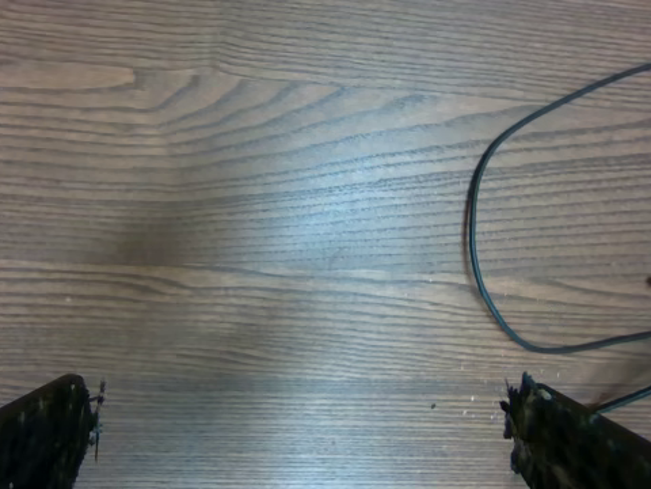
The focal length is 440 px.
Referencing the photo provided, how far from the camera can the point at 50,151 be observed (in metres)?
0.264

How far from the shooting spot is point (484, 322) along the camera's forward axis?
1.003 feet

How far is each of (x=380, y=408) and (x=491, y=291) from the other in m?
0.110

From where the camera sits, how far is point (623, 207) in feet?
1.046

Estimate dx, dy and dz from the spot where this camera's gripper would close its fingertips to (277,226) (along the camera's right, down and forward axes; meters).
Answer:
(-0.027, -0.046, 0.189)

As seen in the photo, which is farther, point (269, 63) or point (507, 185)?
point (507, 185)

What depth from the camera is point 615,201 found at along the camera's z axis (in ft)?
1.043

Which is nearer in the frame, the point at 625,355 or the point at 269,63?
the point at 269,63

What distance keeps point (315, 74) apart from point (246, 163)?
74 mm

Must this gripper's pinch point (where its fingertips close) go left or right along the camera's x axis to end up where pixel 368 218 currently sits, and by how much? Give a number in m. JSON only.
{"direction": "right", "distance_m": 0.033}

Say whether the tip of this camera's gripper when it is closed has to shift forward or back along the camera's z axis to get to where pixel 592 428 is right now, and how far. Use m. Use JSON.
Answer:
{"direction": "back", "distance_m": 0.021}

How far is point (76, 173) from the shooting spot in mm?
266

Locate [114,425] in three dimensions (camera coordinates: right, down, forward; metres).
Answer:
(-0.134, 0.115, 0.273)

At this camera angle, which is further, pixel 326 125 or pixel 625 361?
pixel 625 361

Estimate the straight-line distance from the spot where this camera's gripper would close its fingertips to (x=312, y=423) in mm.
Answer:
213

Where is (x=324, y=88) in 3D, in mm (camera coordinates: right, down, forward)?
(-1, -101, 287)

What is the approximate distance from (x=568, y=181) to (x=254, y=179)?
0.714ft

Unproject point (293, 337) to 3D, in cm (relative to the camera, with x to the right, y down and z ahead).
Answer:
(-2.1, 6.1, 28.7)

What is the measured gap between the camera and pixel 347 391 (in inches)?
11.55

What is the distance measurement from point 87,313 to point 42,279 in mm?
34

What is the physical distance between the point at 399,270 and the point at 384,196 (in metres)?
0.051

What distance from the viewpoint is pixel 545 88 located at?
0.309 meters

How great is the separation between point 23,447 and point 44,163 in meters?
0.242

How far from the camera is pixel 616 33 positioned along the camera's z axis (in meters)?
0.315

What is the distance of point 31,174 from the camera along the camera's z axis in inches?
10.33
